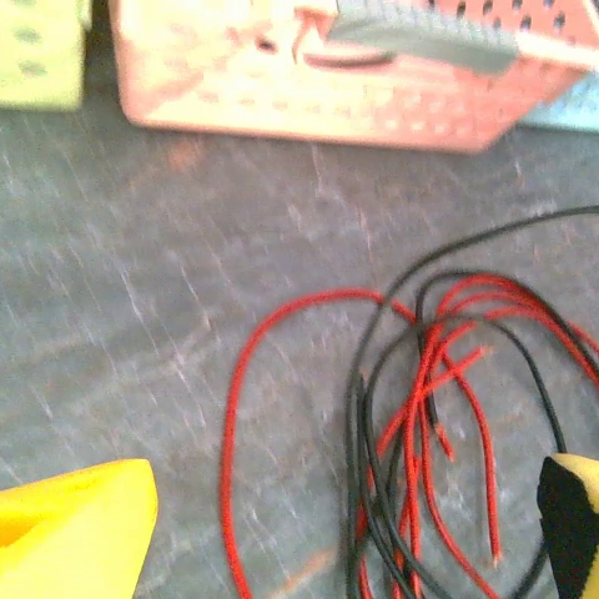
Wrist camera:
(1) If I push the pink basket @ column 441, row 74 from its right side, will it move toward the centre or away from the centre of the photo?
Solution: Toward the centre
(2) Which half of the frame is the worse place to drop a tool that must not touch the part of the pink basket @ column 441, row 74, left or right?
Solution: Right
